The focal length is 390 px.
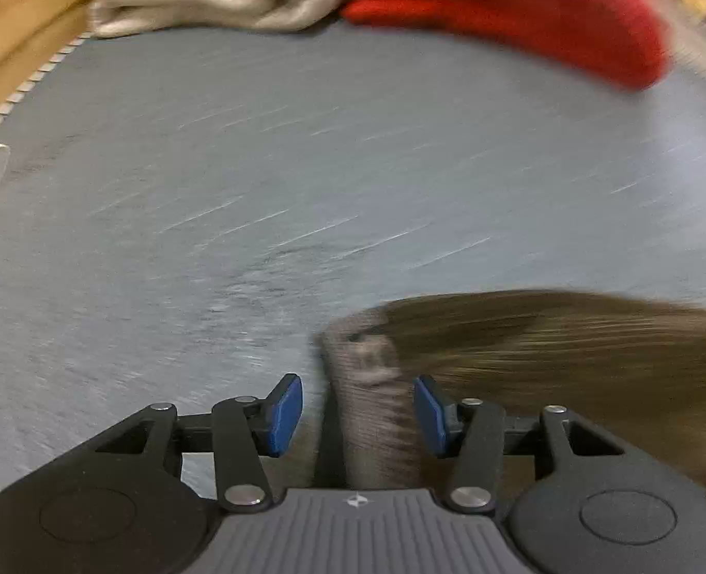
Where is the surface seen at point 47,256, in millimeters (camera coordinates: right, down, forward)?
(-293, -29, 282)

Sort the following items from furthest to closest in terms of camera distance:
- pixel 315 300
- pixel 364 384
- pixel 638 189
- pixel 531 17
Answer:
1. pixel 531 17
2. pixel 638 189
3. pixel 315 300
4. pixel 364 384

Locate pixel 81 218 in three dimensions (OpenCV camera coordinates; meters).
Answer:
(-0.267, -0.068, 0.306)

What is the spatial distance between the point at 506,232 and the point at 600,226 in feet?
0.37

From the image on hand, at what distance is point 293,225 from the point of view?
30.0 cm

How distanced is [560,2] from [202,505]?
2.179 feet

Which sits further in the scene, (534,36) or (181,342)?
(534,36)

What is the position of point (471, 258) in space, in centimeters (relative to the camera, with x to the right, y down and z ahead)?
(9.0, -2.2, 28.6)

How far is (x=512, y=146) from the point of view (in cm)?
36.7

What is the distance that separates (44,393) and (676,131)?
906 millimetres

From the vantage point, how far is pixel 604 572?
35 mm

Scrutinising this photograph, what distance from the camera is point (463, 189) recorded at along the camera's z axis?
0.33m

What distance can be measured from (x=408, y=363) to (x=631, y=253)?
0.26 m

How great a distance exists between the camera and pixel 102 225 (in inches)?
11.83

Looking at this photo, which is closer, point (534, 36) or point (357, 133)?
point (357, 133)

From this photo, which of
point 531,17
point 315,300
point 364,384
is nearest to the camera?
point 364,384

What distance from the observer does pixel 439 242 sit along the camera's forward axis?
294 mm

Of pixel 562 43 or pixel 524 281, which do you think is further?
pixel 562 43

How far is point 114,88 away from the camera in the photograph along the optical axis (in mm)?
443

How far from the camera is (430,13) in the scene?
48.2cm

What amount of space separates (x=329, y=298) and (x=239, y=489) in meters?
0.20

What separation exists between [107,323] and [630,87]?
0.81 m

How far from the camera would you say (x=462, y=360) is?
0.21 metres
